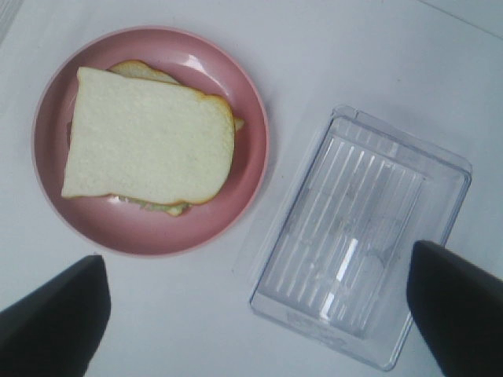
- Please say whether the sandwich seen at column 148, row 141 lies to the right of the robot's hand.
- No
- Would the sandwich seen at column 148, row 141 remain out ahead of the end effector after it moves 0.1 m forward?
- Yes
